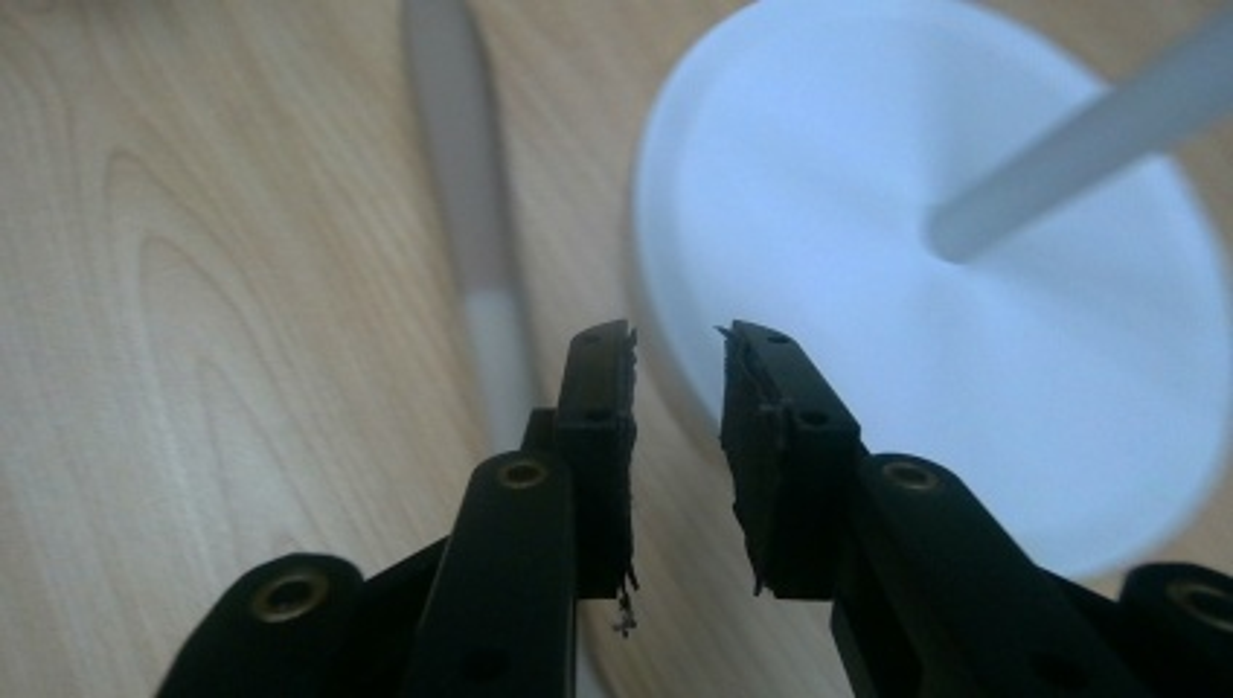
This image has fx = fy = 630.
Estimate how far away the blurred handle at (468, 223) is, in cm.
19.7
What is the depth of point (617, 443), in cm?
7.7
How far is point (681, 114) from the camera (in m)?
0.204
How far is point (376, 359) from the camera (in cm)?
17.3
